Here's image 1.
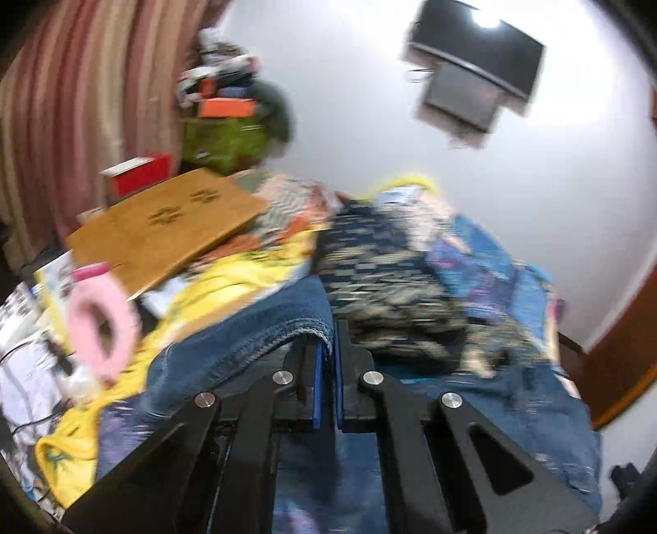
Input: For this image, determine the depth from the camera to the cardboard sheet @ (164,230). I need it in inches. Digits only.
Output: 18.9
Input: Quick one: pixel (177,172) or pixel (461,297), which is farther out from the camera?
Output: pixel (177,172)
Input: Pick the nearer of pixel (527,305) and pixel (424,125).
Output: pixel (527,305)
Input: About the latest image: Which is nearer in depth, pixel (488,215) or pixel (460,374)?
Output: pixel (460,374)
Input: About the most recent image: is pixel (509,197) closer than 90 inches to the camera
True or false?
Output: true
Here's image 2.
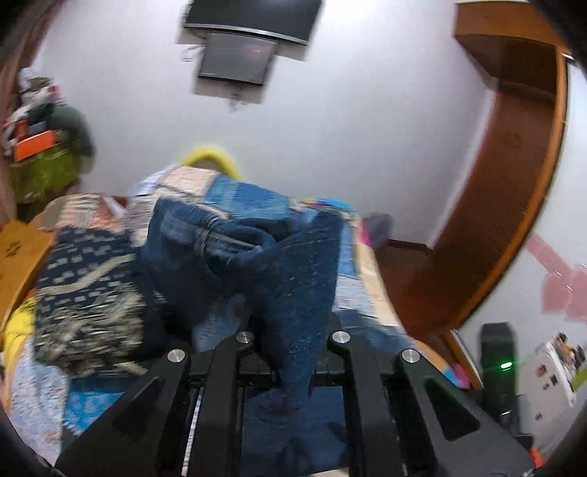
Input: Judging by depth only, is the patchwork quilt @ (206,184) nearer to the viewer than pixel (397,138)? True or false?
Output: true
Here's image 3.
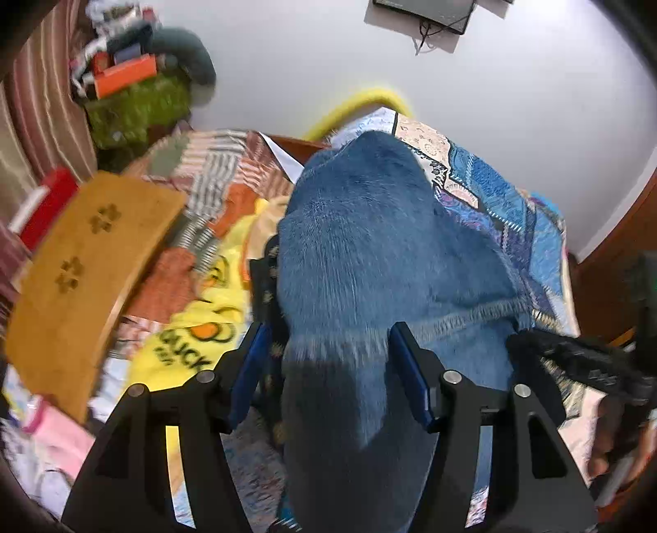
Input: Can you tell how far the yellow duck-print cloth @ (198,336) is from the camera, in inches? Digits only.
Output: 9.3
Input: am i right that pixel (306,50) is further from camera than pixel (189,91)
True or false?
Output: false
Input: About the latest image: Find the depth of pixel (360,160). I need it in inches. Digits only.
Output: 6.5
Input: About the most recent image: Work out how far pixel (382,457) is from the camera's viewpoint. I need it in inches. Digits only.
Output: 3.3
